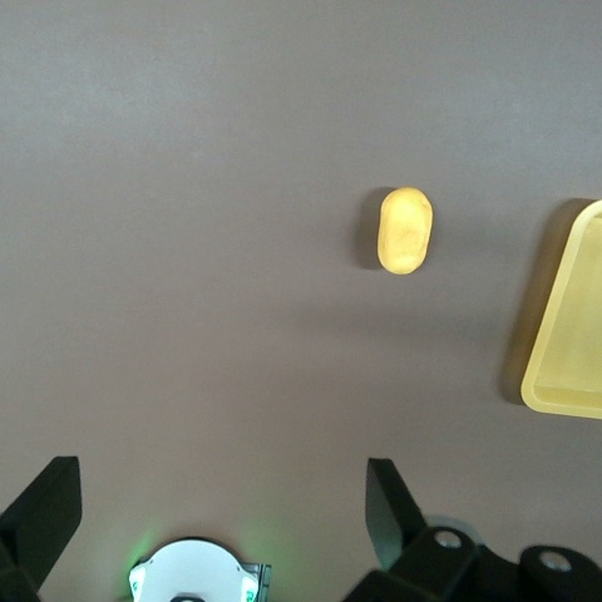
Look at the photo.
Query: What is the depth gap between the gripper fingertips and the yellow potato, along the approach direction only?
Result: approx. 346 mm
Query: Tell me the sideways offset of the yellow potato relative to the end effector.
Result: right: 165 mm
